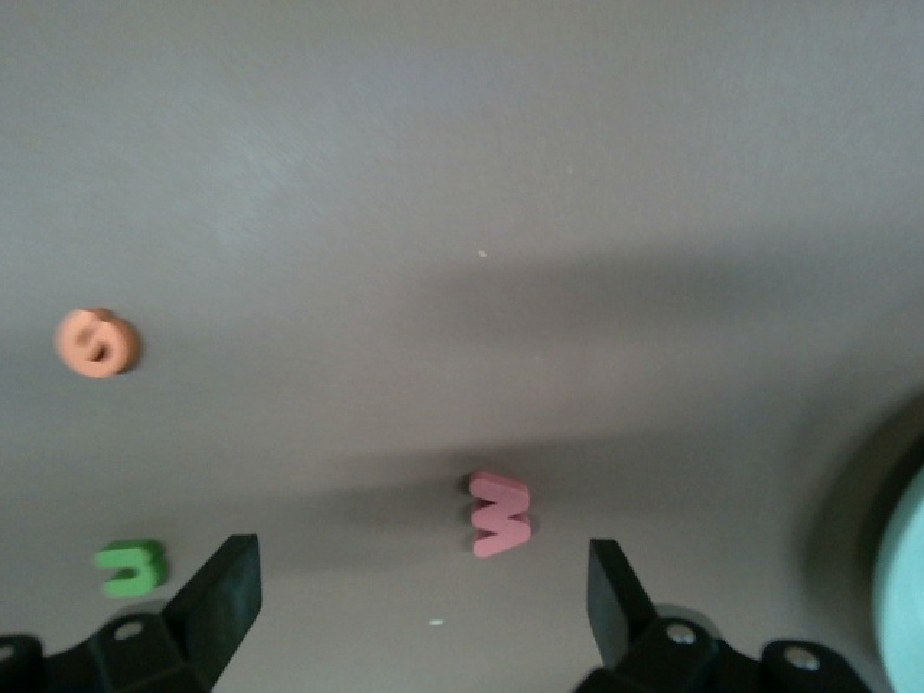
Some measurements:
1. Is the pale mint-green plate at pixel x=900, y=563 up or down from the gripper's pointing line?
The gripper should go down.
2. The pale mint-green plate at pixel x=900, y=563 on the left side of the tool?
No
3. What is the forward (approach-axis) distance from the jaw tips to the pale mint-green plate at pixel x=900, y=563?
4.0 cm from the fingertips.
